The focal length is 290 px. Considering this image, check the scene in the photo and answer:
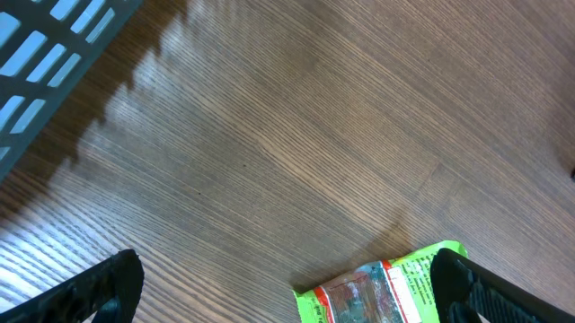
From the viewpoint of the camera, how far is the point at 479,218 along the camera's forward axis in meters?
0.313

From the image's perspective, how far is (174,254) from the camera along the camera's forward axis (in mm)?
254

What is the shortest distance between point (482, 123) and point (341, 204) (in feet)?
0.584

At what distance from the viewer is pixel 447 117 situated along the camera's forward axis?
29.9 centimetres

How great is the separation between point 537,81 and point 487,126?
8.2 cm

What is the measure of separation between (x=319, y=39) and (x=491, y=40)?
19.1cm

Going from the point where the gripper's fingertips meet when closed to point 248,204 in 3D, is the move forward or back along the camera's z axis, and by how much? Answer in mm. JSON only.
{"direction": "forward", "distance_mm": 168}

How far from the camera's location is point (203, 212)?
25.6 centimetres

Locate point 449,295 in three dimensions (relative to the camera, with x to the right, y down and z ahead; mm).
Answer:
(47, 39, 84)

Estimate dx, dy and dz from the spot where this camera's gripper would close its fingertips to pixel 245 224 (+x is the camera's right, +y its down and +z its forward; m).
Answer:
(-0.038, 0.023, 0.169)

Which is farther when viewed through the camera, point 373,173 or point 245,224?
point 373,173

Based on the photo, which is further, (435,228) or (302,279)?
(435,228)

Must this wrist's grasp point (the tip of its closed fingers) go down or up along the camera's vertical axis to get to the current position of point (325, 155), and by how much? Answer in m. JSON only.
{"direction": "up", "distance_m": 0.040}

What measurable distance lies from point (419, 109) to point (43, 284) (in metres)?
0.369

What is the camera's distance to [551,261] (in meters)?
0.336

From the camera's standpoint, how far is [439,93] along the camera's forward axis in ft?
0.971

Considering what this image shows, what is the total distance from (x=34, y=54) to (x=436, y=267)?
208mm

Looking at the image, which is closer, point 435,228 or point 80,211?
point 80,211

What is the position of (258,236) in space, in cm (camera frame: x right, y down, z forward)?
(-2.8, 6.8, 26.7)

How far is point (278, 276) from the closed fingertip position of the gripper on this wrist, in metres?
0.192

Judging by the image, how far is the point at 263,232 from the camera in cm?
26.8

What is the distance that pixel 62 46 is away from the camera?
0.545 feet

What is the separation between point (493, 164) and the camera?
0.313 metres

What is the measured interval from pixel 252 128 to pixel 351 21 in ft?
0.455

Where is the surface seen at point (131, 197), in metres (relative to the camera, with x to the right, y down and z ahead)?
(-0.132, 0.030, 0.244)
